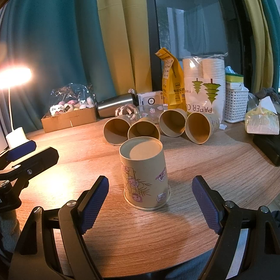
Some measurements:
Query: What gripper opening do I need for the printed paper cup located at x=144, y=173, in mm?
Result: 55 mm, roughly.
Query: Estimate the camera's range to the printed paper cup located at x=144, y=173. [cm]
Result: About 14.5 cm.
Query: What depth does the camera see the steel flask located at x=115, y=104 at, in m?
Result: Maybe 0.512 m.
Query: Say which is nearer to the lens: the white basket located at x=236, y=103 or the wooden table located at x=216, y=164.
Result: The nearer one is the wooden table.
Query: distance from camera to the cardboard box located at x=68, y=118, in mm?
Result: The depth is 465 mm.
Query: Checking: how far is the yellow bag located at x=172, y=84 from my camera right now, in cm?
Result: Its depth is about 46.0 cm.
